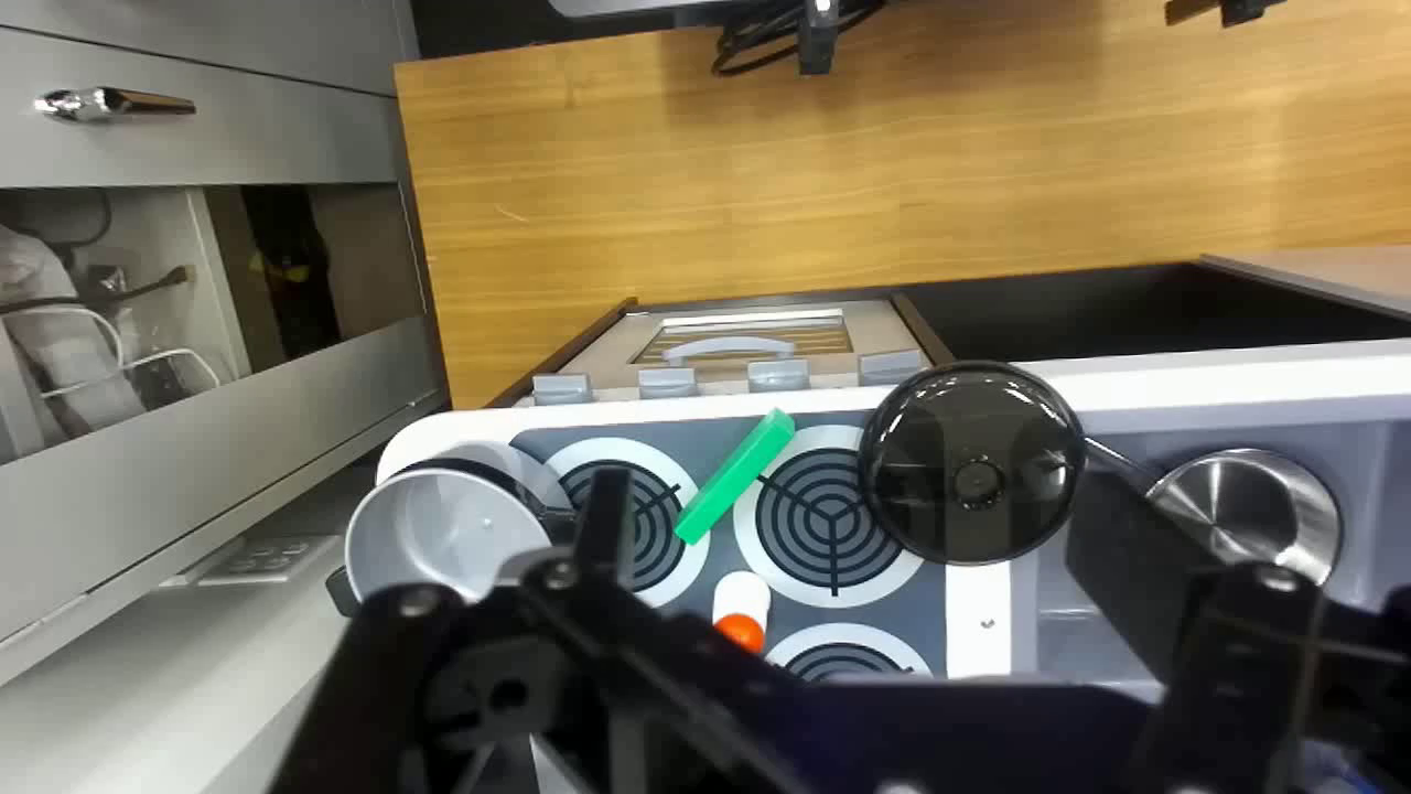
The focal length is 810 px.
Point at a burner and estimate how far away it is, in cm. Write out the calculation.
Position in the image: (816, 544)
Edges: (745, 559), (863, 503)
Span in pixels = √((863 - 745)² + (559 - 503)²) = 131 px
Physical span ≈ 8.1 cm
Depth = focal length × physical span / span in pixels = 810 × 8.1 / 131 = 50.1 cm
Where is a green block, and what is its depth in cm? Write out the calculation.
Position in the image: (772, 433)
Edges: (681, 537), (788, 415)
Span in pixels = √((788 - 681)² + (537 - 415)²) = 162 px
Physical span ≈ 9.4 cm
Depth = focal length × physical span / span in pixels = 810 × 9.4 / 162 = 47.0 cm
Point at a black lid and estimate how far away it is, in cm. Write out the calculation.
Position in the image: (972, 453)
Edges: (860, 463), (1083, 463)
Span in pixels = 1083 - 860 = 223 px
Physical span ≈ 11.9 cm
Depth = focal length × physical span / span in pixels = 810 × 11.9 / 223 = 43.2 cm
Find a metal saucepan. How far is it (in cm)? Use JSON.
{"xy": [1247, 500], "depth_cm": 51.3}
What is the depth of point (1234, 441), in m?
0.50
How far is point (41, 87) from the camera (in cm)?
63.4
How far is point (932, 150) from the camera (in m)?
0.92
